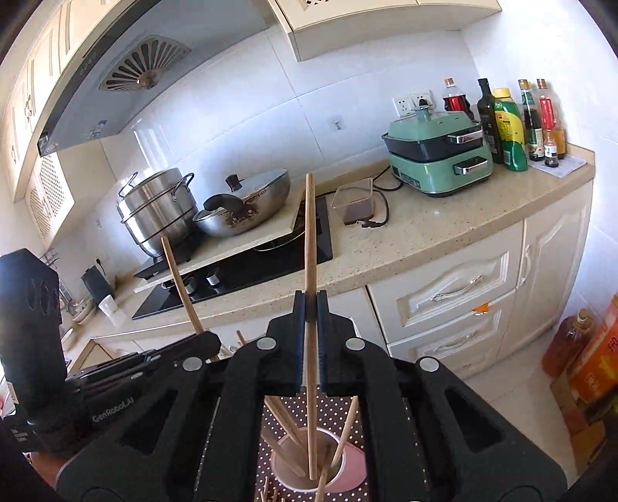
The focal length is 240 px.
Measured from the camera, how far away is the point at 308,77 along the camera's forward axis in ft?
2.476

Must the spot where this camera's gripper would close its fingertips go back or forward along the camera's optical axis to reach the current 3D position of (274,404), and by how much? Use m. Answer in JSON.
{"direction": "forward", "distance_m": 0.065}

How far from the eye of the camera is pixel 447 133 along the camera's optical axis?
43.5 centimetres

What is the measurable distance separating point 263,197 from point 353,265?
28.1 cm

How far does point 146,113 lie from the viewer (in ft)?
2.610

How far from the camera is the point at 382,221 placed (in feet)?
1.804

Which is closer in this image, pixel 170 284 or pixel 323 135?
pixel 170 284

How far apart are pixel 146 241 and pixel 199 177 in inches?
15.97

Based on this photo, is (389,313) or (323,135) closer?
(389,313)

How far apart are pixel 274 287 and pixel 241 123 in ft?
2.244

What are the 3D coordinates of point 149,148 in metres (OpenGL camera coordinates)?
(-0.757, 0.422, -0.875)

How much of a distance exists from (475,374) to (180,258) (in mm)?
1176

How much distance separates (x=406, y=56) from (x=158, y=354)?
3.574ft

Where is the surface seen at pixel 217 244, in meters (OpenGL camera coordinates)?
(-0.271, -0.018, -0.658)

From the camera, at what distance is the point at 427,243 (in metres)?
0.412

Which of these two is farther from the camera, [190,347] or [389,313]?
[389,313]

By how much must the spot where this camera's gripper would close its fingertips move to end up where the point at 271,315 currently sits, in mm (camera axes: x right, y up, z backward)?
(-85, -129, -360)

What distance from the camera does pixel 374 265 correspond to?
0.432m

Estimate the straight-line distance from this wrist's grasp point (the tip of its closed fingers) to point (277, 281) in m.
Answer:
0.402

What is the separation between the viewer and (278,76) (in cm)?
75.3

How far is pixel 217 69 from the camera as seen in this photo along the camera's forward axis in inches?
28.72

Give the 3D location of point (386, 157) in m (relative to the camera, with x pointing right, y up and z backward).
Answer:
(0.304, 0.322, -0.883)

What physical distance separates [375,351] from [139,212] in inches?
31.07

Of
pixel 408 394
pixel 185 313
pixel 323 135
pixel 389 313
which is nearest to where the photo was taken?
pixel 408 394

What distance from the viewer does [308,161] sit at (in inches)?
35.72

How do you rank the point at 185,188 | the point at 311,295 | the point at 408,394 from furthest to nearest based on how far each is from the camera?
the point at 185,188 > the point at 311,295 > the point at 408,394

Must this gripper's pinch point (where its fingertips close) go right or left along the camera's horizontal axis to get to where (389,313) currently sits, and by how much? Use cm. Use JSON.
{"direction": "right", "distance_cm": 17.4}
